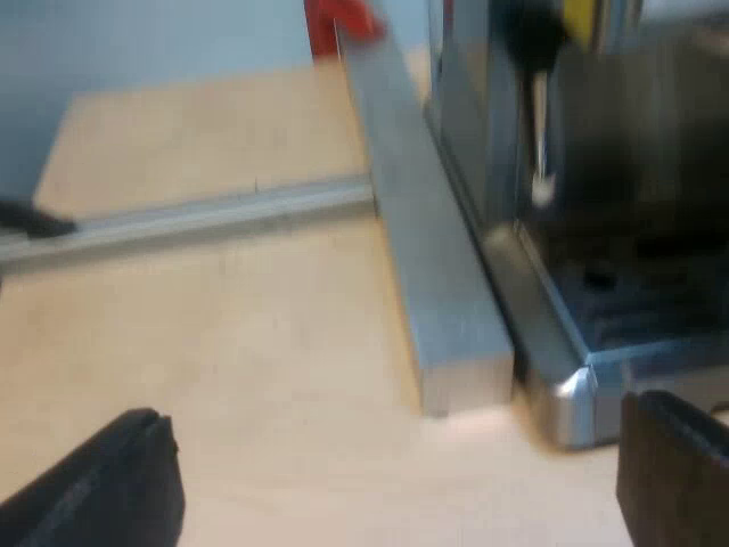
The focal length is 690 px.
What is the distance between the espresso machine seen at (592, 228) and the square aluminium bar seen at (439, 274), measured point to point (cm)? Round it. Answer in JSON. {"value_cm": 10}
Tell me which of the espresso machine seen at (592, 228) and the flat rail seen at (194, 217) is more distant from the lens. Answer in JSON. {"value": "flat rail"}
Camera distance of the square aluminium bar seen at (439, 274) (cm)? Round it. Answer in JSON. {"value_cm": 41}
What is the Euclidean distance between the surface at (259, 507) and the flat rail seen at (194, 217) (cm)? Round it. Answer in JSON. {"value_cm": 23}
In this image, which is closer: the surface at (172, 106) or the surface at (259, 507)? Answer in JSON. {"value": "surface at (259, 507)"}
